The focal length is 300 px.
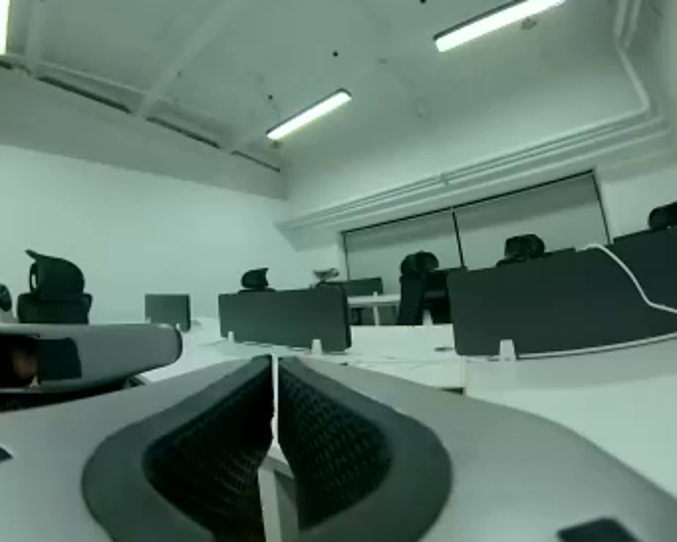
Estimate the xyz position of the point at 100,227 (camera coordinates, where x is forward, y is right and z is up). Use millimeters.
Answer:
(2561, -2517, 375)

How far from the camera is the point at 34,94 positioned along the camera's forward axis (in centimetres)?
191.5

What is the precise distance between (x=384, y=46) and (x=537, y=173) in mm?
2115

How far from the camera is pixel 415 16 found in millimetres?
2303

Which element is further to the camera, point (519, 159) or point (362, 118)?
point (362, 118)

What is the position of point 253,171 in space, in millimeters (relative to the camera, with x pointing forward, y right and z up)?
(4420, -1324, 1552)

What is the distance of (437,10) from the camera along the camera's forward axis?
223.5cm

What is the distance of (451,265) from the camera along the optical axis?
12.638 feet

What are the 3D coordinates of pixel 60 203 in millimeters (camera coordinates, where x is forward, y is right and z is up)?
(2230, -2837, 582)

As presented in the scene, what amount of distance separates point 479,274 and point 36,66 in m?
4.30

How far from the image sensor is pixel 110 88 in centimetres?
255.5

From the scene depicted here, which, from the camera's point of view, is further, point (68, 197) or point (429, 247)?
point (429, 247)

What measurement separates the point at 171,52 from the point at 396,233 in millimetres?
3608

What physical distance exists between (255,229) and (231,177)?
2.802ft

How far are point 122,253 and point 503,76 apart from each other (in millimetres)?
4830

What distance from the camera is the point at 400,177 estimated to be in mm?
3843

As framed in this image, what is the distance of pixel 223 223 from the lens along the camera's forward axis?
3.84m

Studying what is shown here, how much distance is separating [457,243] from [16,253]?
16.096ft

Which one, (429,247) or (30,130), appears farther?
(429,247)

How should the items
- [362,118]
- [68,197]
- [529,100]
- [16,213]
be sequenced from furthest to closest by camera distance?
[362,118], [529,100], [68,197], [16,213]

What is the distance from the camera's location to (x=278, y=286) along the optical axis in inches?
176.96

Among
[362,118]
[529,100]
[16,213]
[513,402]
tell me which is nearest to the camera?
[513,402]

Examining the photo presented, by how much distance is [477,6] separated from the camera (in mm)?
2176
